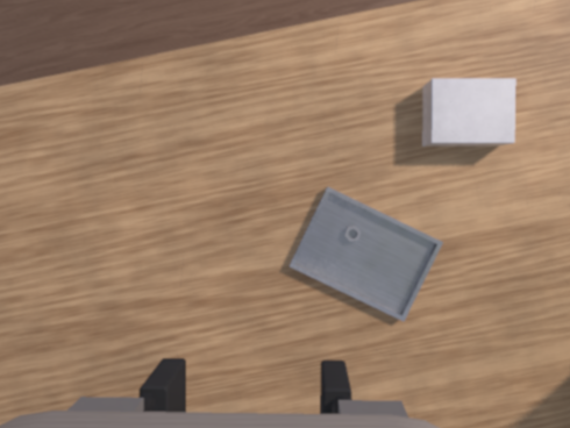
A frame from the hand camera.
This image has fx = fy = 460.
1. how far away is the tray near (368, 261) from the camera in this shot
413 millimeters.
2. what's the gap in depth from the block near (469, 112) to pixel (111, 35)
719 millimeters.
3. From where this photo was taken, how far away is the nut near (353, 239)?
406 millimeters.
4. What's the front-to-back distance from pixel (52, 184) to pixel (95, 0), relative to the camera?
660 millimeters.
